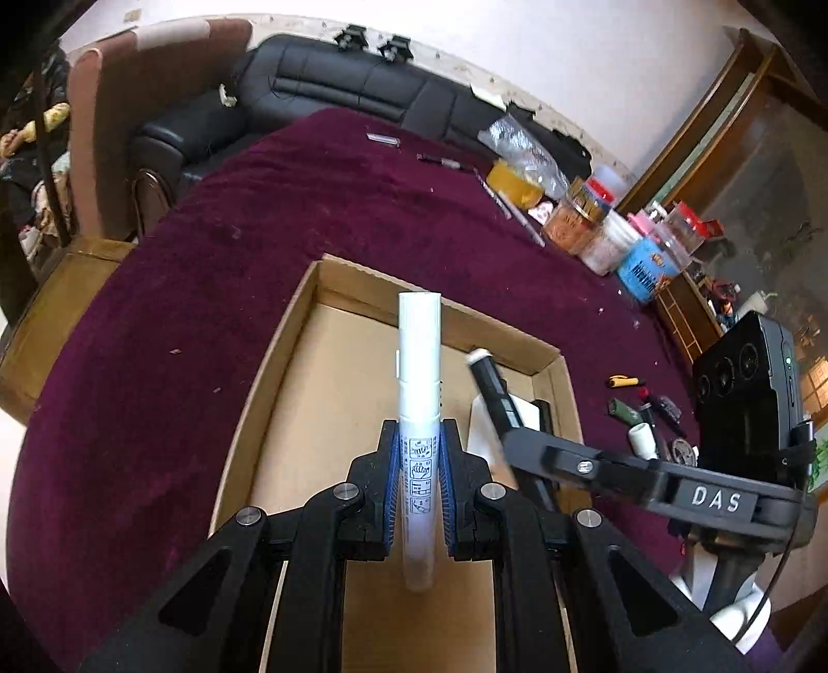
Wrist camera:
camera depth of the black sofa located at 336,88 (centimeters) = 94
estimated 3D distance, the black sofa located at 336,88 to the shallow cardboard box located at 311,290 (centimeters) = 130
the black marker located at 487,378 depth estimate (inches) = 6
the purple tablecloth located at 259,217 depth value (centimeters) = 23
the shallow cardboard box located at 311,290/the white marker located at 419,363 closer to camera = white marker
